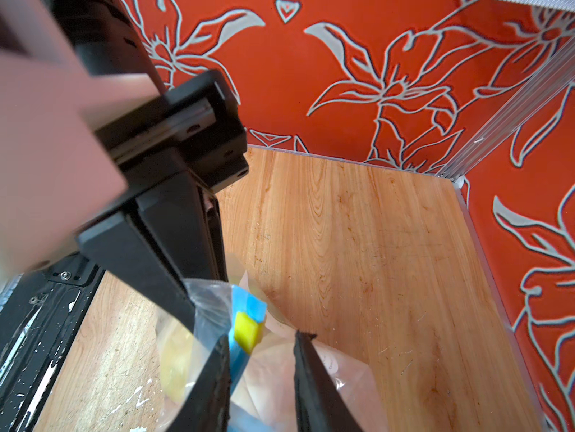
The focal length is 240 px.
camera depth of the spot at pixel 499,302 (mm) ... 511
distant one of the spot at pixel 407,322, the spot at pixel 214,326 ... spot at pixel 407,322
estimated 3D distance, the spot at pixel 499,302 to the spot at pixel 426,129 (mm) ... 364
